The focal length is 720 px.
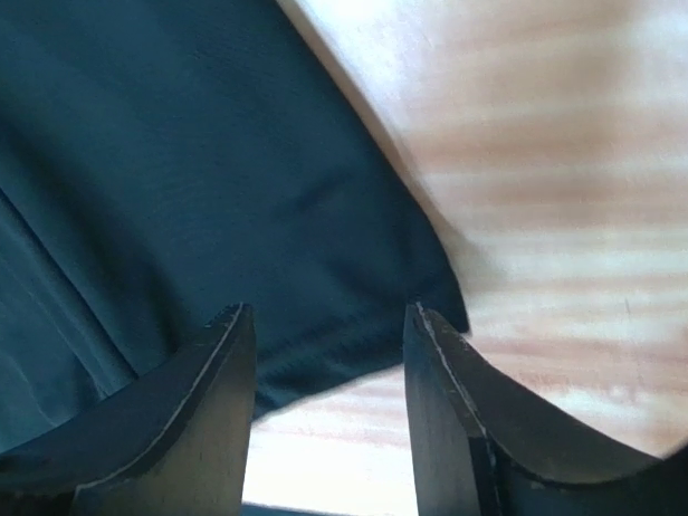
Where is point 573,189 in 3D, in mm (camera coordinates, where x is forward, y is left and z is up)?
(168, -53, 16)

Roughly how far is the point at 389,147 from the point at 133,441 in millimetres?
115

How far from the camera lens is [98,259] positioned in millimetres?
221

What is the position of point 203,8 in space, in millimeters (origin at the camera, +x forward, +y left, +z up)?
(173, 34, 61)

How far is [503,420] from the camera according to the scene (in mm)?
85

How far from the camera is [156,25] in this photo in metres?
0.179

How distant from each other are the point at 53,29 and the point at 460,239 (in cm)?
12.2

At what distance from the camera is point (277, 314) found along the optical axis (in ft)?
0.694

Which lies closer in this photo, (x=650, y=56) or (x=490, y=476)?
(x=490, y=476)

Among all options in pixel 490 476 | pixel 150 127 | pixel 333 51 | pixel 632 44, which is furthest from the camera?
pixel 150 127

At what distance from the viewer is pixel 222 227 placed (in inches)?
8.00

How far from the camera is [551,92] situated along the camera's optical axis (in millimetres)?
160

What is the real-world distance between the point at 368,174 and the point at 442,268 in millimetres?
31

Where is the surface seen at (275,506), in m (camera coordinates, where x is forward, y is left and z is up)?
(0.252, 0.024, -0.086)

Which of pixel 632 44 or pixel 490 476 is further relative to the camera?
pixel 632 44

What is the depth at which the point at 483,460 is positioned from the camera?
70mm

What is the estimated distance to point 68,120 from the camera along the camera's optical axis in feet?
0.662

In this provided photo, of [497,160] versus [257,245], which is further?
[257,245]

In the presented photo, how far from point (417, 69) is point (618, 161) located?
1.97 inches

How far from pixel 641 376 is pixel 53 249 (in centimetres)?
17.4

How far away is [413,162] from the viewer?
0.177m

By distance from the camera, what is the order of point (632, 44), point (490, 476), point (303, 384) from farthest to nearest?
point (303, 384), point (632, 44), point (490, 476)
